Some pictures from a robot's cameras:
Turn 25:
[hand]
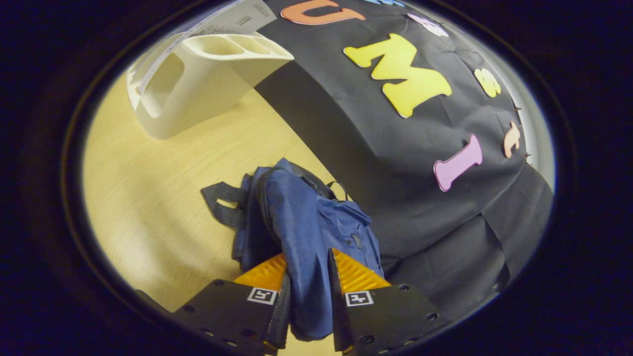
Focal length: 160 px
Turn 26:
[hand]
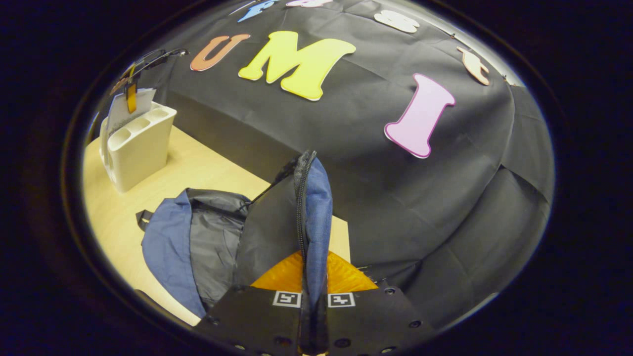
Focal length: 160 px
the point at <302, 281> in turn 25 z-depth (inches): 4.0
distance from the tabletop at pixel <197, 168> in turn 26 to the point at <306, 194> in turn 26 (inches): 20.1
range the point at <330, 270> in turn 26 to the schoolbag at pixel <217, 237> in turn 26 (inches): 10.8
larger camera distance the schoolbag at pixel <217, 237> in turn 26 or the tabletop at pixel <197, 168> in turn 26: tabletop
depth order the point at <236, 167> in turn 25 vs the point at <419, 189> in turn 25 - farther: point at <419, 189> in turn 25
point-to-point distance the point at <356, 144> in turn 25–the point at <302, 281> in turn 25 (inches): 20.8
